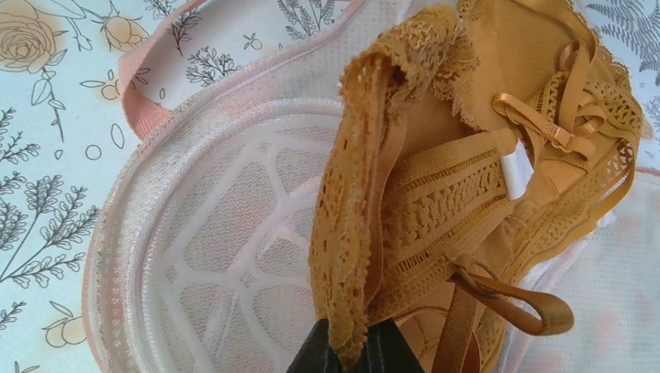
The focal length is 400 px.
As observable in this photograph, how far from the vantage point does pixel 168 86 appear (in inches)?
7.11

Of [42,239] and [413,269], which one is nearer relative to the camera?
[413,269]

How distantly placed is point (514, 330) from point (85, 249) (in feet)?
0.66

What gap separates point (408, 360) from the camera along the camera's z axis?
68 mm

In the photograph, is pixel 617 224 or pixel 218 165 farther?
pixel 617 224

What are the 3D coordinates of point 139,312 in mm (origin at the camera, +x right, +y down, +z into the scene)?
(-62, 41, 130)

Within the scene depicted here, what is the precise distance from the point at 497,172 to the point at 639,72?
248mm

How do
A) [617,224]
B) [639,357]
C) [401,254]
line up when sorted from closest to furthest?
[401,254] → [639,357] → [617,224]

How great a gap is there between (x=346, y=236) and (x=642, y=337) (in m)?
0.25

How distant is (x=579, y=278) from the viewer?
8.85 inches

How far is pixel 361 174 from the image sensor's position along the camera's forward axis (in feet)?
0.27

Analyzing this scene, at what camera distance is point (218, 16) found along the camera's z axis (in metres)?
0.20

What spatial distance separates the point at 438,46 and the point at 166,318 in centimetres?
12.3

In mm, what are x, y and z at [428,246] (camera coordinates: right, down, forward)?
(32, 20, 128)

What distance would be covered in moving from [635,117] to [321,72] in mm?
173

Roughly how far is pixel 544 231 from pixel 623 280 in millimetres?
97

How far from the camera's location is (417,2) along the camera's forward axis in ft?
0.68

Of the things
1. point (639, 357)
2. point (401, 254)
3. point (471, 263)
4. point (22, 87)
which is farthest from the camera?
point (639, 357)

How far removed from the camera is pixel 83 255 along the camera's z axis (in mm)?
152

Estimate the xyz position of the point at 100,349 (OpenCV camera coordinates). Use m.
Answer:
(-0.072, 0.051, 0.124)

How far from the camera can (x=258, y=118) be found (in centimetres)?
16.2

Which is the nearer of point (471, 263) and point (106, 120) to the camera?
point (471, 263)

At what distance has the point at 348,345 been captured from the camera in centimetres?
7.6
